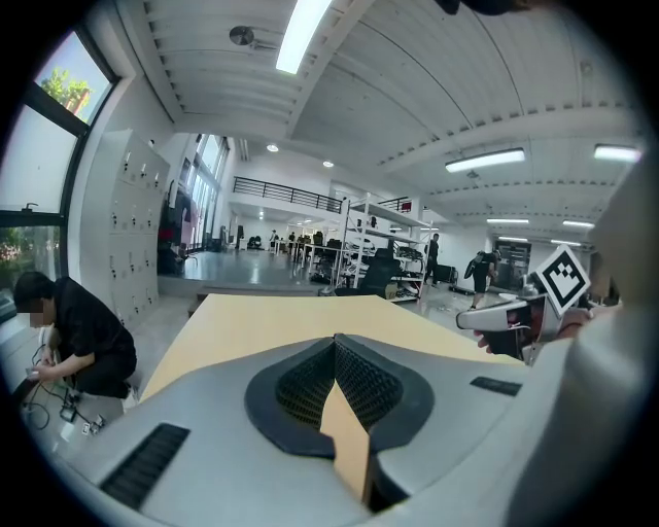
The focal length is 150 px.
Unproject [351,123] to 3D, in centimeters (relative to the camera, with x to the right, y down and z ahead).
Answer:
(28.5, -195.1, 172.0)

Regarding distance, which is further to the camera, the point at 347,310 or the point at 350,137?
the point at 350,137

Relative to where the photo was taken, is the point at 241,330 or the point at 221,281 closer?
the point at 241,330

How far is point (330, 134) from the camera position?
6.631ft

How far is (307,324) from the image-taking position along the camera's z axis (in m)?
0.543

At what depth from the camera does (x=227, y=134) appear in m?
1.652

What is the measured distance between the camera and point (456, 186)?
276.6cm

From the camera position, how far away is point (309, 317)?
60.1 centimetres

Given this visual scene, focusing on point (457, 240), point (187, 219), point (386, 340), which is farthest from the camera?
point (457, 240)

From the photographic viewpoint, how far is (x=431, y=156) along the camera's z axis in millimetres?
1844

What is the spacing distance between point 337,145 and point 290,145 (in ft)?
2.608

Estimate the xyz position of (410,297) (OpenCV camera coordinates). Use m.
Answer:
(1.679, 0.743, 3.051)

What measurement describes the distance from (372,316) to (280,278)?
2366 mm

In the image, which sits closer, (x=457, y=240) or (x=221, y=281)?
(x=221, y=281)

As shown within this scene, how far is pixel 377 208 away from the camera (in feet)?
8.112

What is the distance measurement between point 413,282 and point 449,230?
332.2 cm

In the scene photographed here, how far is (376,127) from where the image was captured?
1719 millimetres

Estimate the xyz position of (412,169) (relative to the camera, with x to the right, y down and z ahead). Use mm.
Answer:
(1608, -1861, 2603)

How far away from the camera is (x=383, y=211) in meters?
2.604

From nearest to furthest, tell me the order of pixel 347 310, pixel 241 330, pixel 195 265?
pixel 241 330
pixel 347 310
pixel 195 265

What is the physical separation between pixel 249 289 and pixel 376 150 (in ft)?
10.114

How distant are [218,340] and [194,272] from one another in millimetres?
2589

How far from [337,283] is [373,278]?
3.152 ft
